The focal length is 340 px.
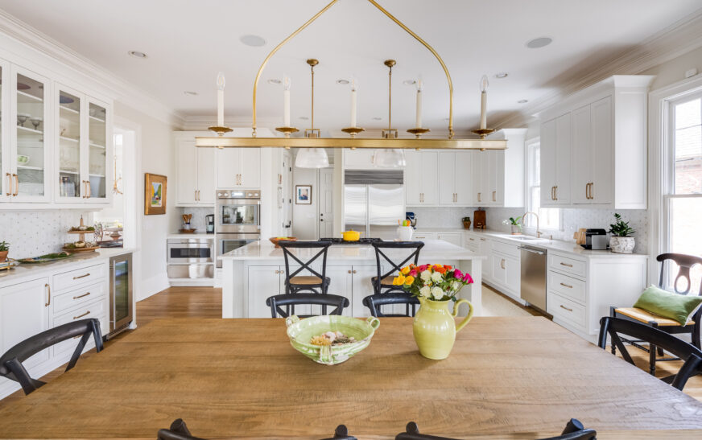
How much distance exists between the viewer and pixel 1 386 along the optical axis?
2.31 m

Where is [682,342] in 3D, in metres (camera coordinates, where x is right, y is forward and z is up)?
(1.22, 1.26, -0.45)

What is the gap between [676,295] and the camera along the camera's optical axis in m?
2.77

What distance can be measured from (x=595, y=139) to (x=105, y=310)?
5.20 meters

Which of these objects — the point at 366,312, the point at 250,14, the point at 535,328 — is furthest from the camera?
the point at 366,312

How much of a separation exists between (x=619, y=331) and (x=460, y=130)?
570cm

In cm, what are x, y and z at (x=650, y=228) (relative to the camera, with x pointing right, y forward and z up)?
(285, 326, -8)

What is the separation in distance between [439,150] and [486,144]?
14.6 ft

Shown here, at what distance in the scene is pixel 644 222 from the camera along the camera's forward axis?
335cm

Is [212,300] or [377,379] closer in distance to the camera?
[377,379]

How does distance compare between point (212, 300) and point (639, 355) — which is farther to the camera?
point (212, 300)

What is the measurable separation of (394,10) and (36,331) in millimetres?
3596

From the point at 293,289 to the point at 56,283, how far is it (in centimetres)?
184

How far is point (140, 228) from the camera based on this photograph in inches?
187

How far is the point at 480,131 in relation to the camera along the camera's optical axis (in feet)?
6.64

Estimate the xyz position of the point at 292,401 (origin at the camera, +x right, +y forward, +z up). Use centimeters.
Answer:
(-18, 104, -55)

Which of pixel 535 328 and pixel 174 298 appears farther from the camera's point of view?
pixel 174 298

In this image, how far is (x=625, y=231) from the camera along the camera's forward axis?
3.41 metres

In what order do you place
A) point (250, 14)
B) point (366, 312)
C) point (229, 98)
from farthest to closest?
point (229, 98)
point (366, 312)
point (250, 14)

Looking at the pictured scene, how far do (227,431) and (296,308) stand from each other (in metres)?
2.34

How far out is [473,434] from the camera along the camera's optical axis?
2.95 feet

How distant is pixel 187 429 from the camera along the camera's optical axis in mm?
882

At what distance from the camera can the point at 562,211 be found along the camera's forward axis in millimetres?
4715
